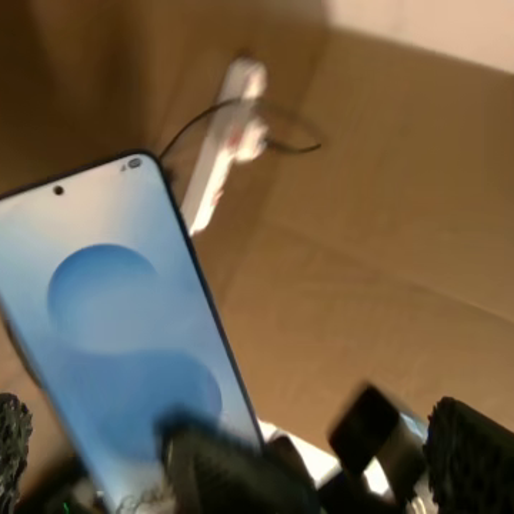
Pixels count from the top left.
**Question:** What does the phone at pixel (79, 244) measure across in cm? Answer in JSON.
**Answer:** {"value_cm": 7.4}

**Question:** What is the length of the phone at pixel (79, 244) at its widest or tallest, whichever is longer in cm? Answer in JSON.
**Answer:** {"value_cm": 10.9}

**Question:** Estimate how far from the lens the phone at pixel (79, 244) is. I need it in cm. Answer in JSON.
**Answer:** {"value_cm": 17.1}

